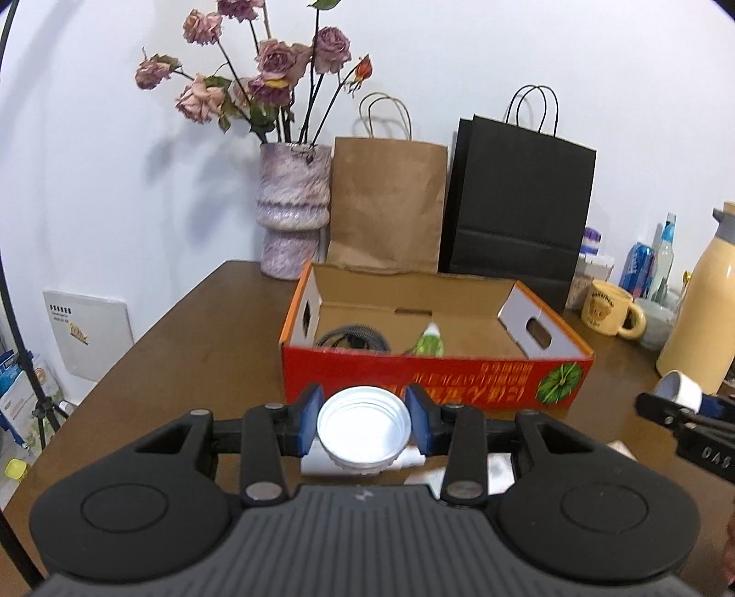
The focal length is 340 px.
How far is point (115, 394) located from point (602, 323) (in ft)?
2.462

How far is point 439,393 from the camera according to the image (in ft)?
1.034

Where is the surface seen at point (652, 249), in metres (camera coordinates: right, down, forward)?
(0.694, -0.138, 0.606)

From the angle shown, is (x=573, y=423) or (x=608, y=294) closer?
(x=573, y=423)

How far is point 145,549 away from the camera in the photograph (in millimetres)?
36

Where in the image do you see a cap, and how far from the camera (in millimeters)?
(362,427), 130 millimeters

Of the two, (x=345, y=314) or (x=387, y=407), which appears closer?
(x=387, y=407)

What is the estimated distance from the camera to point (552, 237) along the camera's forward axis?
548 mm

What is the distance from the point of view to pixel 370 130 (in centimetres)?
59.0

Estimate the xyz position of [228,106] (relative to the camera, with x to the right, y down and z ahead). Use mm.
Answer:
(-216, -314, 441)

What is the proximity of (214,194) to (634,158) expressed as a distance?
0.963 metres

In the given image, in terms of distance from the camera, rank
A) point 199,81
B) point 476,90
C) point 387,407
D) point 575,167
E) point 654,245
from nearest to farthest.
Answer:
point 387,407 < point 199,81 < point 575,167 < point 476,90 < point 654,245

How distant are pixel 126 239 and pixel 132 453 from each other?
2.807ft

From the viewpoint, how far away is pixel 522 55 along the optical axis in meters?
0.499

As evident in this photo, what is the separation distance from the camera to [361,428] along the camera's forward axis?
130mm

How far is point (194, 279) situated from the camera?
28.94 inches

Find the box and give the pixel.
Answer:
(432, 381)

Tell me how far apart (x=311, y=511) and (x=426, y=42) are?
0.717 meters

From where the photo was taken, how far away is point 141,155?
608 millimetres
